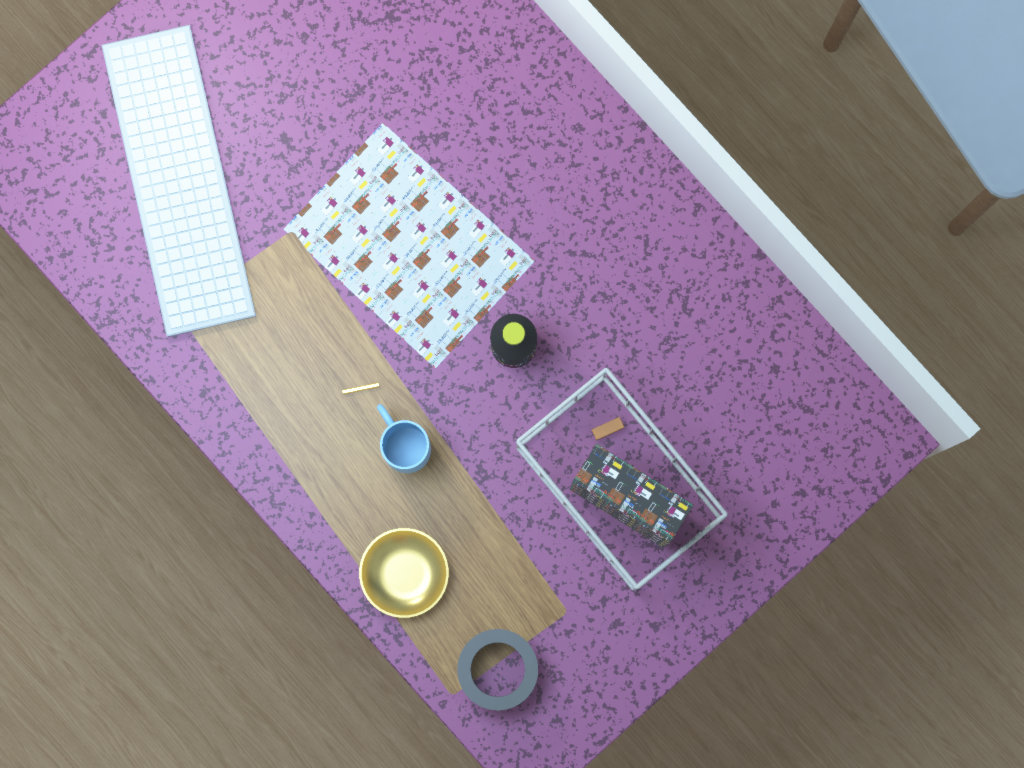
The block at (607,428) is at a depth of 401 centimeters.
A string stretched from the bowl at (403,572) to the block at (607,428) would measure 35 centimeters.
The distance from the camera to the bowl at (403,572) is 400 centimeters.
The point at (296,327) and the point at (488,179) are 35 centimeters apart.
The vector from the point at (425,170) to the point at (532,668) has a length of 73 centimeters.
